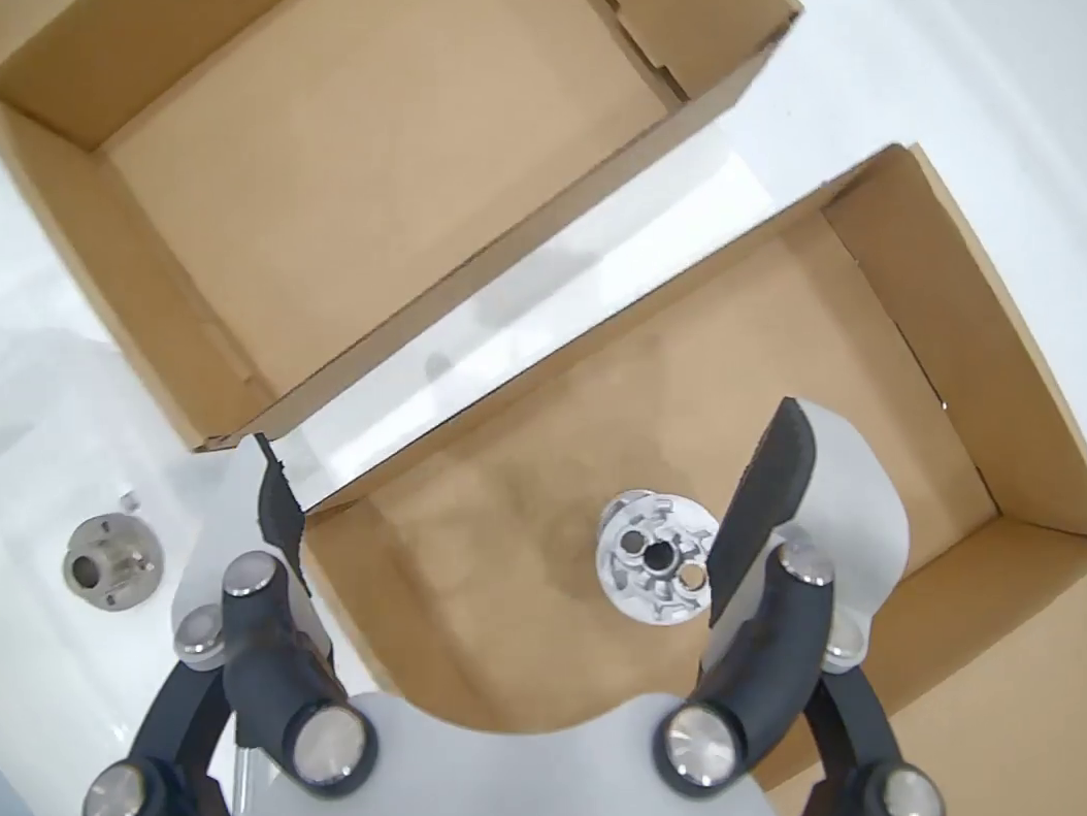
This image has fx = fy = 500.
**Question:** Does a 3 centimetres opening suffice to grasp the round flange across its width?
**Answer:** no

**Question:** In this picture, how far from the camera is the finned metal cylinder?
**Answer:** 23 centimetres

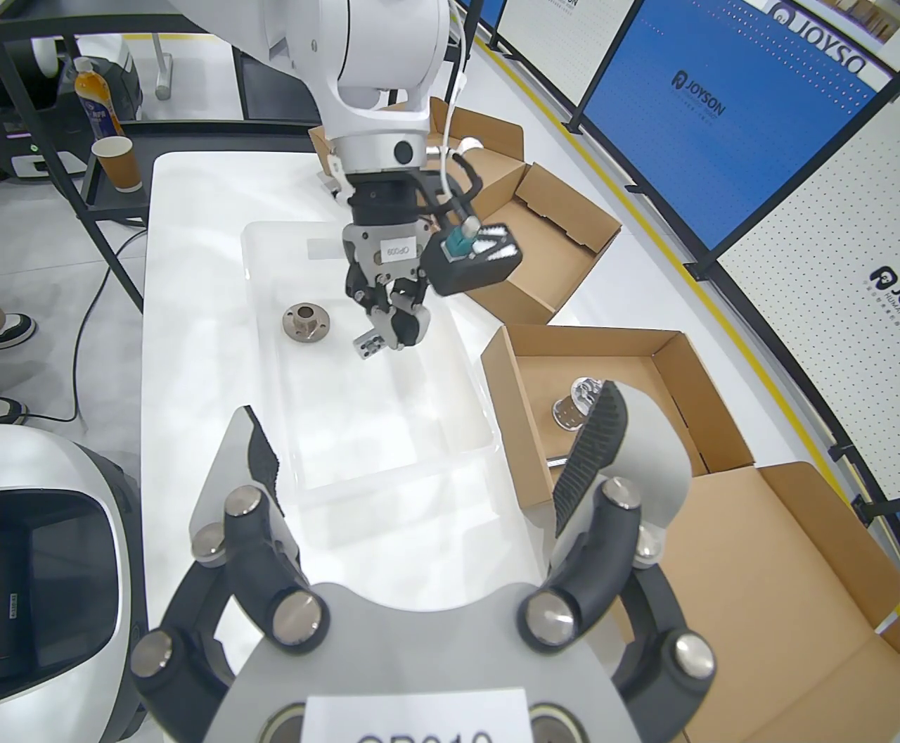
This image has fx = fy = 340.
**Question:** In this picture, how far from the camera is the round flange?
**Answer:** 39 centimetres

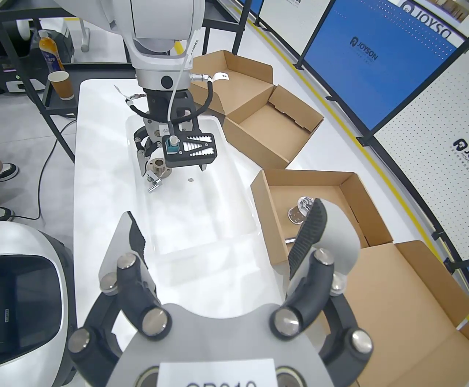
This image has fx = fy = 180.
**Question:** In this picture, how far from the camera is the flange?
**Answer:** 41 centimetres

